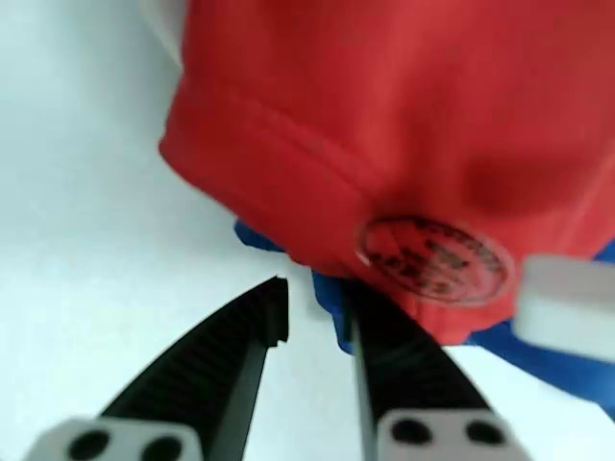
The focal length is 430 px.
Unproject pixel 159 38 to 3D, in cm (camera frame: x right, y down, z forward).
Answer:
(-3.9, -5.1, 11.6)

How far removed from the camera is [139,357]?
0.15 meters

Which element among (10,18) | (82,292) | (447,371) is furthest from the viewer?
(82,292)

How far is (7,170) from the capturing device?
5.21 inches

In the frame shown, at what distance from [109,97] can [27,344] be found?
0.09m

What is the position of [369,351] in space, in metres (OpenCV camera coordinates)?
(0.014, 0.027, 0.097)

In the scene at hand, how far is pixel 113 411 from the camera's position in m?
0.08

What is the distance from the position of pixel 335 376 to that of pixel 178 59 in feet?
0.38

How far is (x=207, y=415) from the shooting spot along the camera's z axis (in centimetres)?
8.1

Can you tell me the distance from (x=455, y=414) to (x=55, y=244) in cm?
12.8

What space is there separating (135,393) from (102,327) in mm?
76

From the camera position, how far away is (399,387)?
0.09 meters

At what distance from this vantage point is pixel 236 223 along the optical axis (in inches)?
5.05

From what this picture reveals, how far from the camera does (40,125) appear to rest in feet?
0.42

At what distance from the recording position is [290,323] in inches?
5.85

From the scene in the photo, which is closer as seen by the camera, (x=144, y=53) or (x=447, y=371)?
(x=447, y=371)

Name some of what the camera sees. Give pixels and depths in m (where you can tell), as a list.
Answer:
- red shirt [384, 125]
- blue shirt [538, 355]: 0.124 m

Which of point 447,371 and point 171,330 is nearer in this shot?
point 447,371
